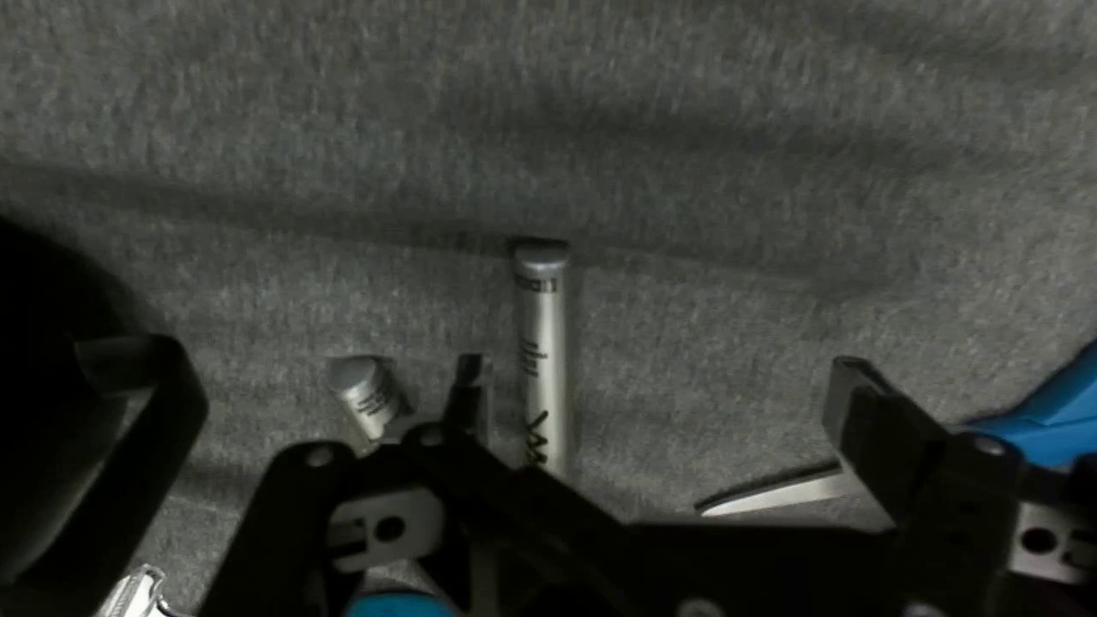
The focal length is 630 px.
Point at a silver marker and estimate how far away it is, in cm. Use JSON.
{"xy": [538, 254], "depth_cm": 15.4}
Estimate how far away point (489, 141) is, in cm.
14.3
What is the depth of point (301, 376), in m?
0.177
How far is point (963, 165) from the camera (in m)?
0.151
